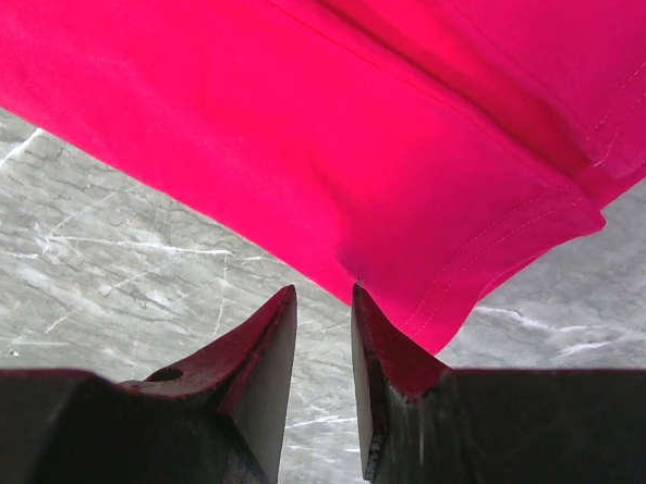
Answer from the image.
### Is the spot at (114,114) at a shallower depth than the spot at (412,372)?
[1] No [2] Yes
1

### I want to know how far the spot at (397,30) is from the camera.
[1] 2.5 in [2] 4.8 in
2

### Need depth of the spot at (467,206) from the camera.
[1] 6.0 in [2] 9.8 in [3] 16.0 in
1

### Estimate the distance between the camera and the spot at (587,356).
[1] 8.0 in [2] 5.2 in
1

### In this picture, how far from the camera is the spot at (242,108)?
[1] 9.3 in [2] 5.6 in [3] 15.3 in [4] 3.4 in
2

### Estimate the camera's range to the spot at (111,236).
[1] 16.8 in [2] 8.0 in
2

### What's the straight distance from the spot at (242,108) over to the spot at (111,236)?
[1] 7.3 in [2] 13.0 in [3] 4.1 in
3

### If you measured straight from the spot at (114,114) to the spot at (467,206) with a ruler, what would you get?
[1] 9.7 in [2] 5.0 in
2

